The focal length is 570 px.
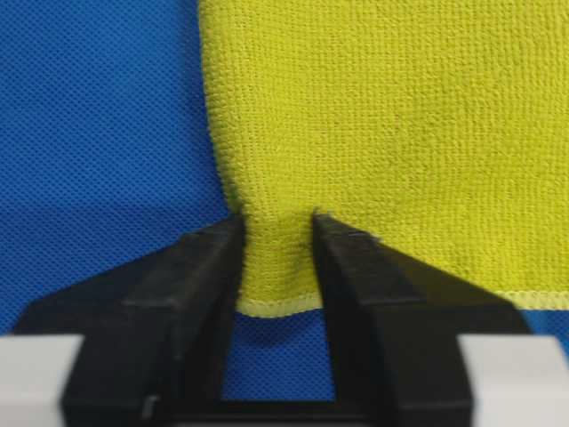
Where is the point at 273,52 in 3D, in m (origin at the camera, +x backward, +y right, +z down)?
(-0.154, 0.000, -0.043)

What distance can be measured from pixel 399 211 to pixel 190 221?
0.200 feet

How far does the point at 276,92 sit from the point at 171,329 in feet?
0.28

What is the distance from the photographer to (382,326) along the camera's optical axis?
0.290ft

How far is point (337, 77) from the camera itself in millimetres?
159

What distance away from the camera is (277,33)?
155 millimetres

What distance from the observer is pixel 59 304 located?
0.09 meters

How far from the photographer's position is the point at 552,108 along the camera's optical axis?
0.520ft

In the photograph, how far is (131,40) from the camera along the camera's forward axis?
165mm

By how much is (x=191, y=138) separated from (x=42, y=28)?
54 millimetres

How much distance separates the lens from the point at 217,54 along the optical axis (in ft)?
0.49

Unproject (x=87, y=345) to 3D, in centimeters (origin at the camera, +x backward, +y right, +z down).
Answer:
(-8.4, -2.8, 2.0)

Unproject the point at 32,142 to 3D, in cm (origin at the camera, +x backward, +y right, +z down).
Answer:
(-16.5, -7.1, -2.0)

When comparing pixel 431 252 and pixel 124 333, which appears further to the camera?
pixel 431 252

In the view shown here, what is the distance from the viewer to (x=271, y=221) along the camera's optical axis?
154mm

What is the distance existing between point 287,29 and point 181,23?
33 mm

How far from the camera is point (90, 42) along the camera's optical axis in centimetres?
16.5

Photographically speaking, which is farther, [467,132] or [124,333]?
[467,132]

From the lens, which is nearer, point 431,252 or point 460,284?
point 460,284
